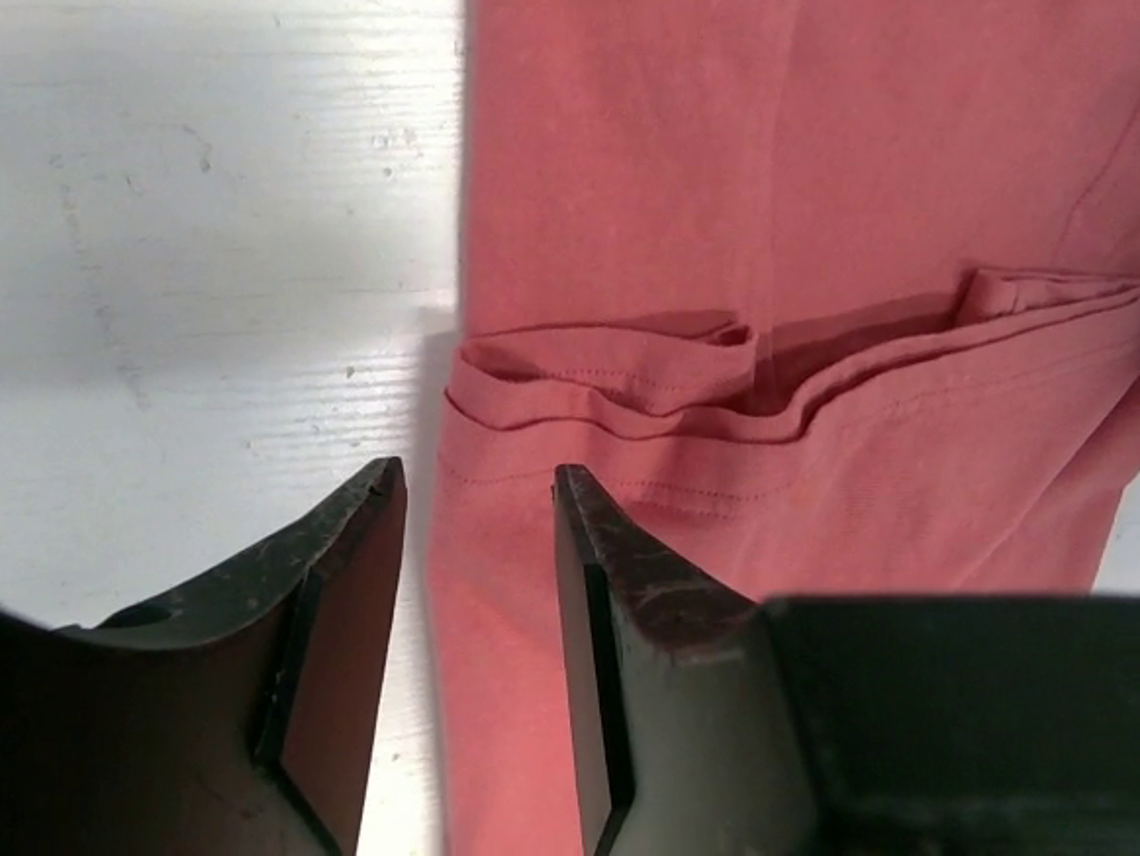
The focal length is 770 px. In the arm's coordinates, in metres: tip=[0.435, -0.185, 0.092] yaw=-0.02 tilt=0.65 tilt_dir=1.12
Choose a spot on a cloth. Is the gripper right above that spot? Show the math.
Cloth: at (807, 169)
Spot straight below the gripper: (411, 380)
Gap right in the picture: about 0.118 m
Gap up in the picture: about 0.056 m
Picture right, in the arm's axes = (cos(yaw), sin(yaw)) = (cos(-0.02), sin(-0.02)) = (1.000, -0.020)
Picture up, in the arm's axes = (-sin(yaw), cos(yaw)) = (0.020, 1.000)
Move = gap right * picture right + gap up * picture up = 0.118 * (1.000, -0.020) + 0.056 * (0.020, 1.000) = (0.119, 0.054) m
Target = tip + move = (0.435, -0.185) + (0.119, 0.054) = (0.554, -0.131) m
Distance to move = sqrt(0.119^2 + 0.054^2) = 0.131 m
Lined up (within 0.02 m)? 0.131 >= 0.02, so no
